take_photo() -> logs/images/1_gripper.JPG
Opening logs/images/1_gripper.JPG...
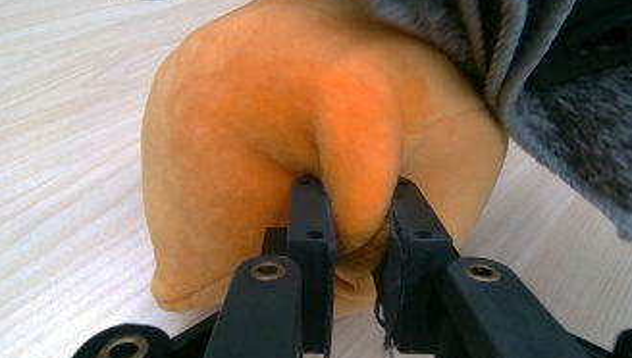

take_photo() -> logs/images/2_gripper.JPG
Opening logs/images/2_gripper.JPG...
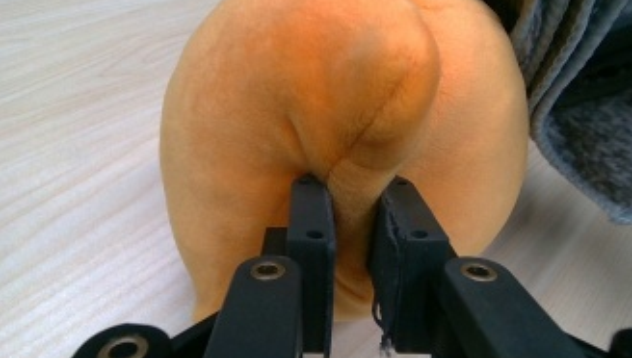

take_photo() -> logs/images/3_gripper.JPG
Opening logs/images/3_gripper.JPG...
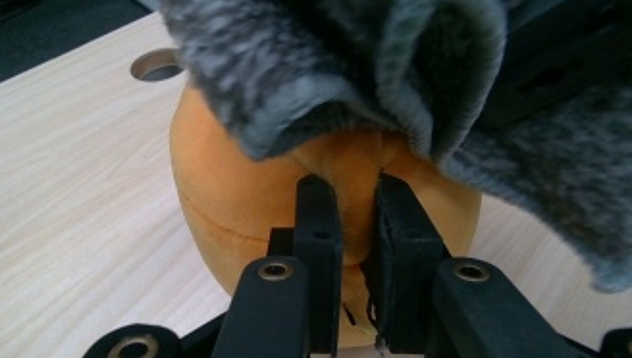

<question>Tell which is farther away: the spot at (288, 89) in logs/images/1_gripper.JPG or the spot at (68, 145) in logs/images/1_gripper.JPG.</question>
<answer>The spot at (68, 145) in logs/images/1_gripper.JPG is the farther one.</answer>
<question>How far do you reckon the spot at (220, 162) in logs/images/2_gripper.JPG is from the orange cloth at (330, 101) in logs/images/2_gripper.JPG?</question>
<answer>Close to 1.2 inches.</answer>
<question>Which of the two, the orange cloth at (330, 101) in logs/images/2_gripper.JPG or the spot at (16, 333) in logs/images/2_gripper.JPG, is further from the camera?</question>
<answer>The spot at (16, 333) in logs/images/2_gripper.JPG, it's more distant.</answer>
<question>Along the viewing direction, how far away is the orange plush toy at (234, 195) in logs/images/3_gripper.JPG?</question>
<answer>Looks like 4.3 inches.</answer>
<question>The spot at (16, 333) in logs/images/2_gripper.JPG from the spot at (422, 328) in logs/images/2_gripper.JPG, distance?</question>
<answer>Just about 6.0 inches.</answer>
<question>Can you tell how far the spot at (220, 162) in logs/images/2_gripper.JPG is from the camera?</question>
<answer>The camera is 3.9 inches from the spot at (220, 162) in logs/images/2_gripper.JPG.</answer>
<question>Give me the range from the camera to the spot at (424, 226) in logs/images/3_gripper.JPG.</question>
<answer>Its depth is about 3.1 inches.</answer>
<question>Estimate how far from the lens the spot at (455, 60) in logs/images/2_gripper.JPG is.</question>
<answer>Depth: 4.0 inches.</answer>
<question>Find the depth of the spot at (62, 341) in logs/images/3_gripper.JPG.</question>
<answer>I'd estimate 7.7 inches.</answer>
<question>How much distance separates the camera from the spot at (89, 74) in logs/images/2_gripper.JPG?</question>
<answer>Around 9.4 inches.</answer>
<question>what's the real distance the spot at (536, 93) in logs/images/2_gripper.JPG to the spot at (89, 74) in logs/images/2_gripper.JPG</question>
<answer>roughly 9.1 inches</answer>
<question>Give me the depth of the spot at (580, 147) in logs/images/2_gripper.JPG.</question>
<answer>Estimated at 6.0 inches.</answer>
